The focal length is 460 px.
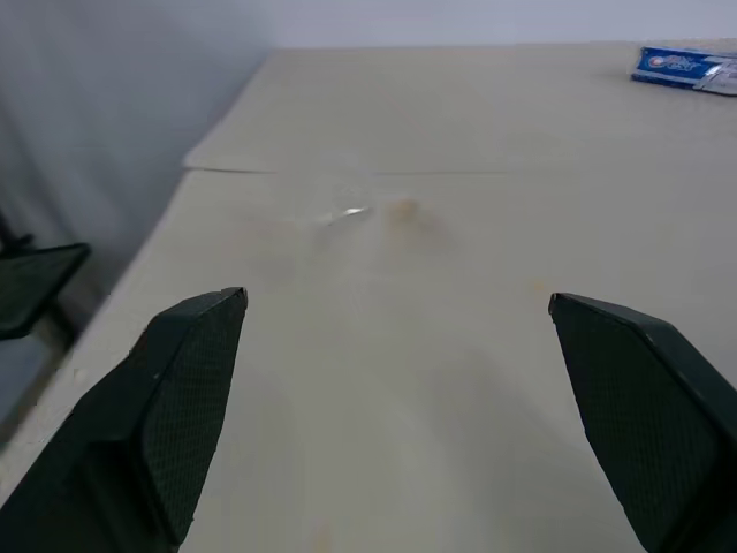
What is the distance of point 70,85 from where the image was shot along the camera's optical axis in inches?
30.48

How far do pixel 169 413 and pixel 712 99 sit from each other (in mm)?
605

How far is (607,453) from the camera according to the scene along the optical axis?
79 millimetres

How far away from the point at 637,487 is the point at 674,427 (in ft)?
0.045

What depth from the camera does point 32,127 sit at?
81.0 centimetres

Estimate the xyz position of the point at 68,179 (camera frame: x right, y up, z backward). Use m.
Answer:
(-0.565, 0.190, -0.849)

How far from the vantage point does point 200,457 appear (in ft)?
0.249

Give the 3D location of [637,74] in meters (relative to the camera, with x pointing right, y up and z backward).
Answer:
(0.311, 0.237, -0.516)

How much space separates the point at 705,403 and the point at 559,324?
0.134ft

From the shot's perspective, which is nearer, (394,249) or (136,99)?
(394,249)

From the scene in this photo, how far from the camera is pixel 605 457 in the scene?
0.080 meters

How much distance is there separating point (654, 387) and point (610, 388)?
12 mm

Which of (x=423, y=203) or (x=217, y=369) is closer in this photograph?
(x=217, y=369)

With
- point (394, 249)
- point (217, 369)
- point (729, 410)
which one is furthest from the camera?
point (394, 249)

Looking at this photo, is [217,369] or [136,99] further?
[136,99]

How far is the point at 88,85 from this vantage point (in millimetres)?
771

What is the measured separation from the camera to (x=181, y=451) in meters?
0.068

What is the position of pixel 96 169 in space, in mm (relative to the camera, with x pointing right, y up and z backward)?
(-502, 204, -833)

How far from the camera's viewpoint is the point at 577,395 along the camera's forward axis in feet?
0.306

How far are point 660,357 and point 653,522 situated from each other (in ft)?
0.082

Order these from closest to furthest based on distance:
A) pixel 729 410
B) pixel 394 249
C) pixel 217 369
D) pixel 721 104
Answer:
pixel 729 410 < pixel 217 369 < pixel 394 249 < pixel 721 104

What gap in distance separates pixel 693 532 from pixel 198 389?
0.075 meters

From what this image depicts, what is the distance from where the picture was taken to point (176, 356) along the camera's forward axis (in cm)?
6.6
